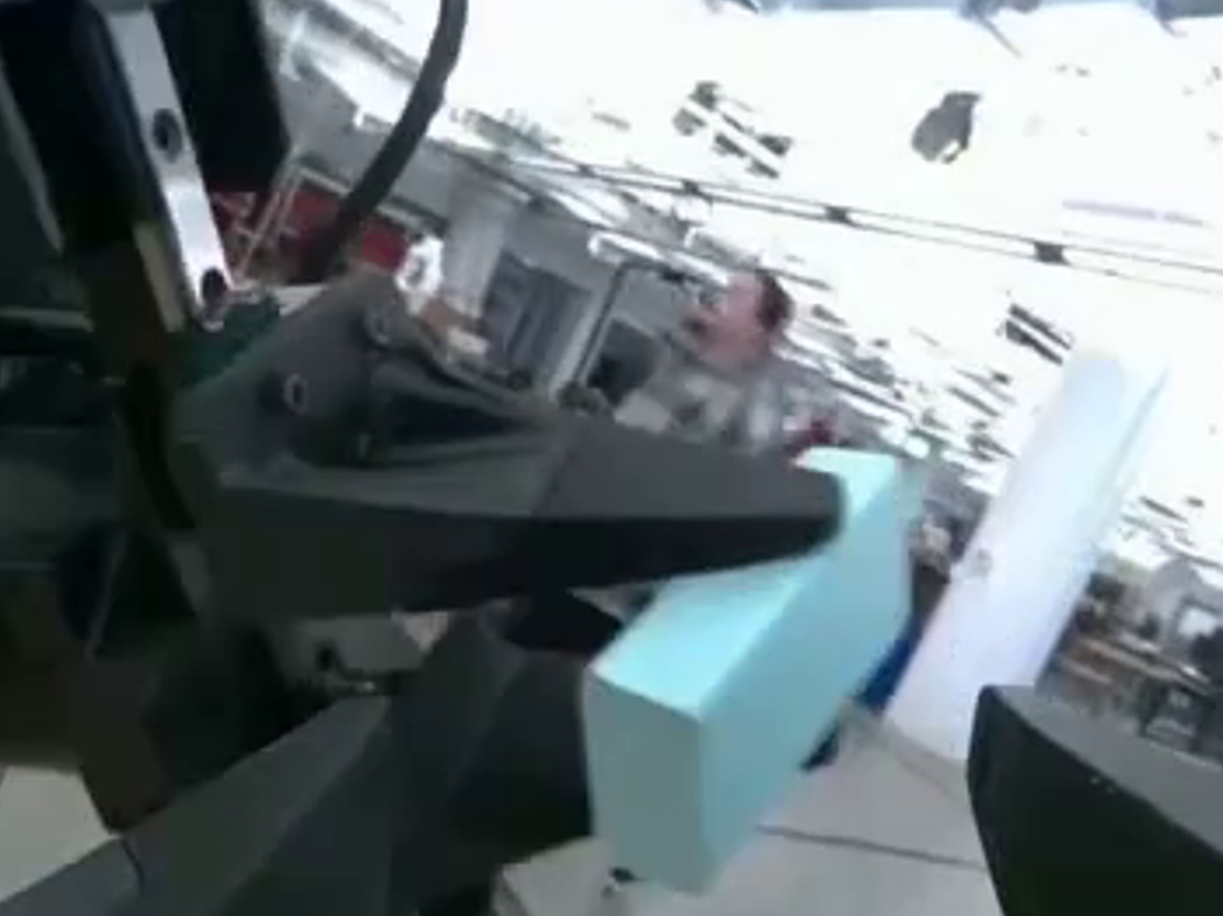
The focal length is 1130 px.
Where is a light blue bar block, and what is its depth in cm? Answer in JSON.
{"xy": [735, 669], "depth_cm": 13.6}
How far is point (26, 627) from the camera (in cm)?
16.3
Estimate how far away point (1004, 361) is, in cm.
472.9
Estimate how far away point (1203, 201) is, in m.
4.14
